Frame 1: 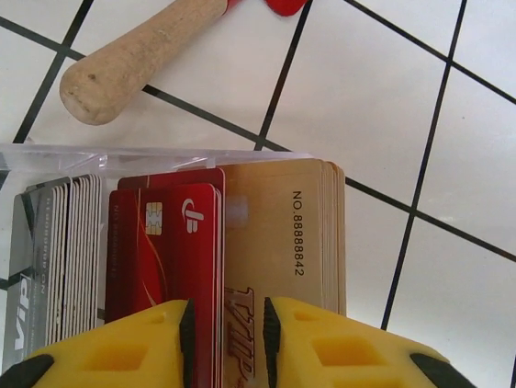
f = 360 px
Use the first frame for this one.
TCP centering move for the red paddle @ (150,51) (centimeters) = left: 2.9, up: 5.6
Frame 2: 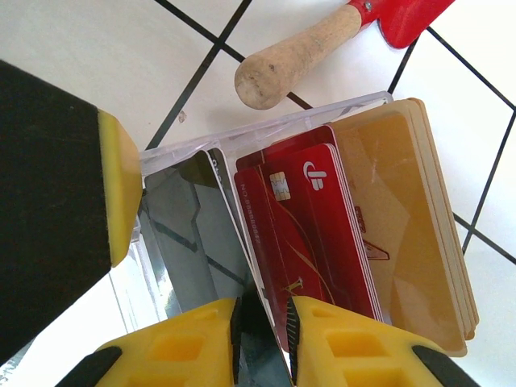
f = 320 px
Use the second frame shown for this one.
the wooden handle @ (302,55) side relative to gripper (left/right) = right
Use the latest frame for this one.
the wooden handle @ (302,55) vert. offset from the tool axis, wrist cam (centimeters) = up: 6.6
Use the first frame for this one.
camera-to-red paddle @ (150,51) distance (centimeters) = 13.4
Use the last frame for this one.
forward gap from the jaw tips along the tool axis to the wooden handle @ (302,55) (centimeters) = 8.0
